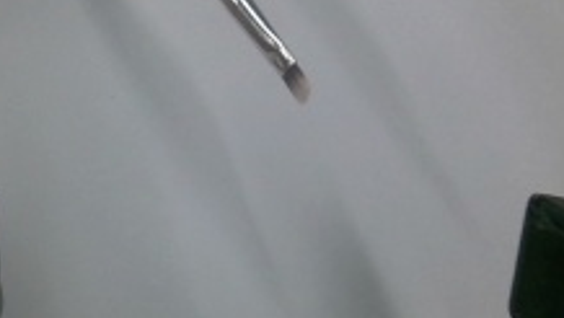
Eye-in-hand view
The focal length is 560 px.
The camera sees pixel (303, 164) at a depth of 174 mm.
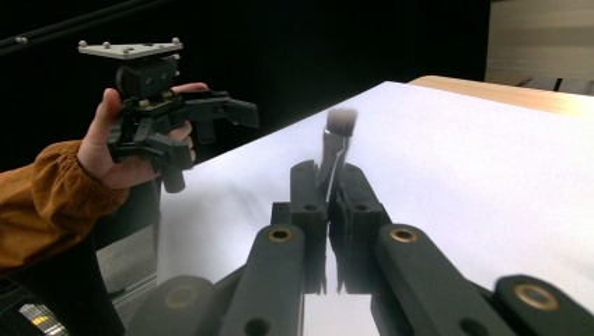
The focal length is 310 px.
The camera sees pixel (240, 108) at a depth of 323 mm.
